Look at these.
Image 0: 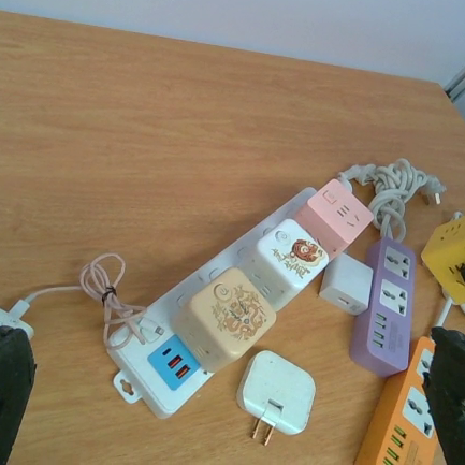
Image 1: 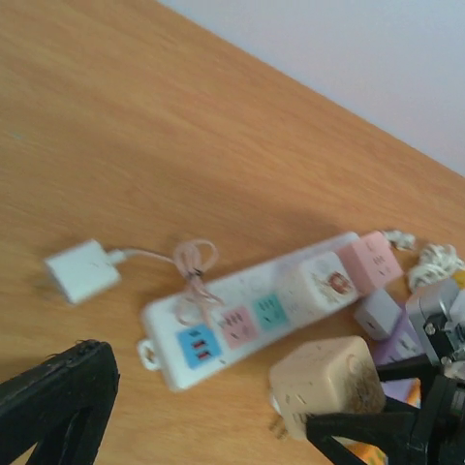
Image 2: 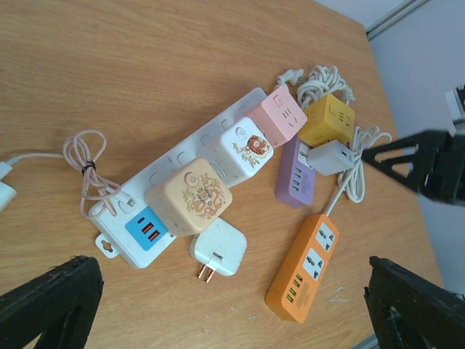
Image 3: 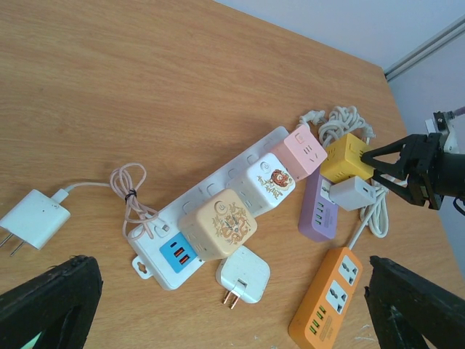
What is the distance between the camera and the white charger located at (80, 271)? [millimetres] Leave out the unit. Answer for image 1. 309
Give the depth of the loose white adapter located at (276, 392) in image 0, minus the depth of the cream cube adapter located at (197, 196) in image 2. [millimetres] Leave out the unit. 110
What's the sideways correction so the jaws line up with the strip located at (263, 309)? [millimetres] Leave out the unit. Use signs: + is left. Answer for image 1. 32
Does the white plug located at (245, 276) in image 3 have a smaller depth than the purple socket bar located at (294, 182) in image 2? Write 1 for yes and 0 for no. 1
